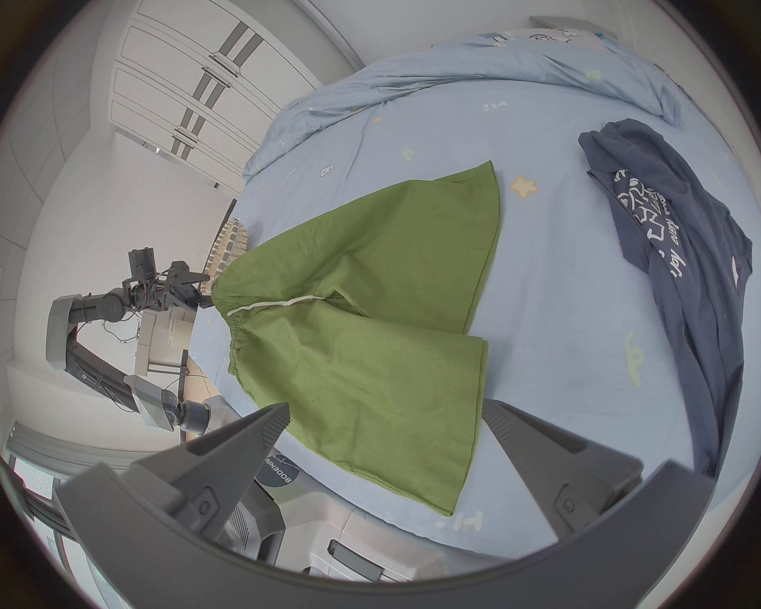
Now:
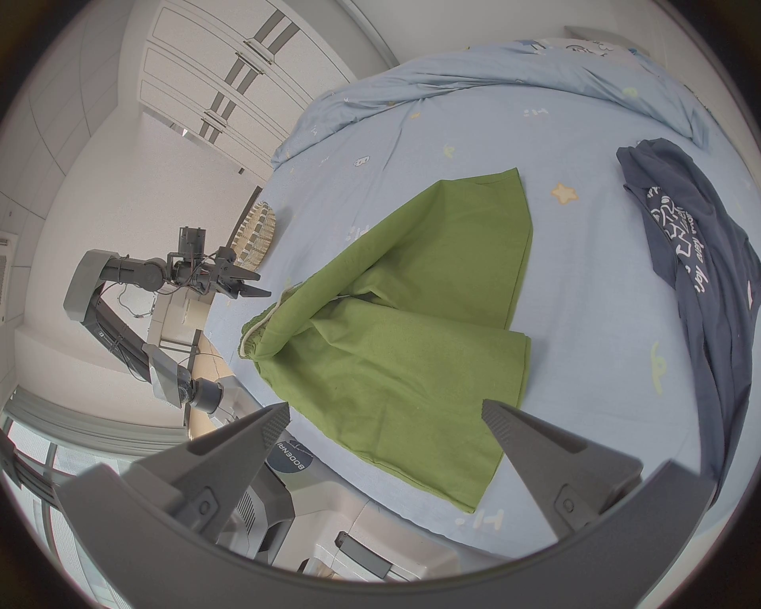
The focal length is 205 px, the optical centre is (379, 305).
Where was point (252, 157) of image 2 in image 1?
[225, 171]
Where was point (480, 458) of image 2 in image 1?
[450, 463]
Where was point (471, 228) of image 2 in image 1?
[428, 233]
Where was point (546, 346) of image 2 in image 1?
[509, 347]
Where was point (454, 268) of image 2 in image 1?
[413, 274]
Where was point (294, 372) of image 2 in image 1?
[273, 386]
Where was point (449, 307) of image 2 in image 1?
[410, 315]
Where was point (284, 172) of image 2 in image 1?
[255, 186]
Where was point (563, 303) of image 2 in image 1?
[525, 302]
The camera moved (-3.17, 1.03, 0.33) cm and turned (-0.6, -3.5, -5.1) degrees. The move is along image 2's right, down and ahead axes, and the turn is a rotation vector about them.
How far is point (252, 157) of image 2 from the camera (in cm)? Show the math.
Match in image 1: (225, 171)
Lens distortion: too large to triangulate
Depth by eye ~ 145.8 cm
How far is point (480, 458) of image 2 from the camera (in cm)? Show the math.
Match in image 1: (450, 463)
Lens distortion: too large to triangulate
Depth by eye ~ 15.9 cm
